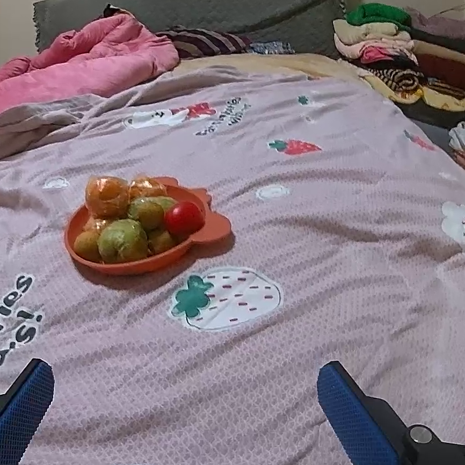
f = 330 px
Question: How wide must the gripper open to fit around the green fruit at [121, 240]?
Answer: 39 millimeters

Question: What's the straight distance from the red tomato at [183, 218] over to the bowl at [216, 226]?
Answer: 29 millimeters

Question: gripper aperture needed for the red tomato at [183, 218]?
Answer: 31 millimeters

Question: If I'm looking through this camera, how far away is the bowl at [216, 226]?
Answer: 269 millimeters

